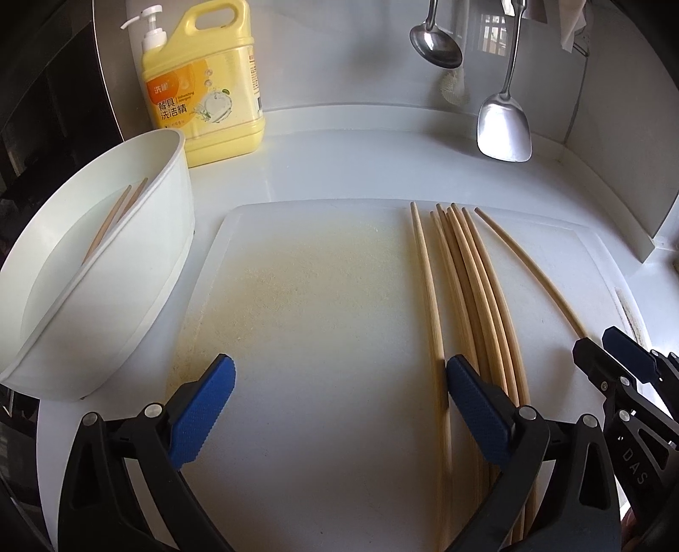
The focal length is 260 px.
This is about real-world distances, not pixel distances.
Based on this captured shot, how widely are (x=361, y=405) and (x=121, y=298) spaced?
13.4 centimetres

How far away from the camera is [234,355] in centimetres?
12.4

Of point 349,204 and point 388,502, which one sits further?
point 349,204

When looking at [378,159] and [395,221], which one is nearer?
[395,221]

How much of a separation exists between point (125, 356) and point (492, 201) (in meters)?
0.333

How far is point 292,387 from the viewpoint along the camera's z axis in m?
0.114

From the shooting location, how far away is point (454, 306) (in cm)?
13.6

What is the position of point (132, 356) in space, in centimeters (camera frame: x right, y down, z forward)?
(-14.0, 4.9, 12.9)

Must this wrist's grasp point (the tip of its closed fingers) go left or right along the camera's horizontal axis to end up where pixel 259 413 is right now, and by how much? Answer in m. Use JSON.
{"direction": "left", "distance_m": 0.037}

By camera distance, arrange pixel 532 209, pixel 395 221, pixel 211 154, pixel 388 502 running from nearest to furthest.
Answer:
pixel 388 502
pixel 395 221
pixel 532 209
pixel 211 154

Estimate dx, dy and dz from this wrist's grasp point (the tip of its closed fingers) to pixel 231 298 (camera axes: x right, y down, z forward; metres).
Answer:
(-0.064, -0.026, 0.014)

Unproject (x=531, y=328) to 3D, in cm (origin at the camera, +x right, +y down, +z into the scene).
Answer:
(11.7, 2.7, 12.6)

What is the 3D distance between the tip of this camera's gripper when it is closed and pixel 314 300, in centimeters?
3.1

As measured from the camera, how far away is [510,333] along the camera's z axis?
0.389 feet

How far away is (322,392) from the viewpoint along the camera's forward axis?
0.112 meters

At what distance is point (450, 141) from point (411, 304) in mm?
304

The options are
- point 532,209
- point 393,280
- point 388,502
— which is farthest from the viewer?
point 532,209

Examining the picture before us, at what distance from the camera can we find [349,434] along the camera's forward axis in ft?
0.329

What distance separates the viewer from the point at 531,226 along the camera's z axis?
182 mm

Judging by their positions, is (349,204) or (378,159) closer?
(349,204)

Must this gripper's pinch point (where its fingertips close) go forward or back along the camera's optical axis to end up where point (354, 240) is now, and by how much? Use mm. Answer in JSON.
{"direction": "forward", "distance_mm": 39}

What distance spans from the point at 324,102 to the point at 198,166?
196 millimetres

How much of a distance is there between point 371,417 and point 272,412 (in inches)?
1.77

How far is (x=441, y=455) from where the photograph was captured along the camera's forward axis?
0.091 meters

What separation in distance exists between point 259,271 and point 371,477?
12.9 centimetres

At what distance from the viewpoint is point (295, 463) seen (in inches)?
3.64

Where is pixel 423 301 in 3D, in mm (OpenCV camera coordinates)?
(47, 10, 140)
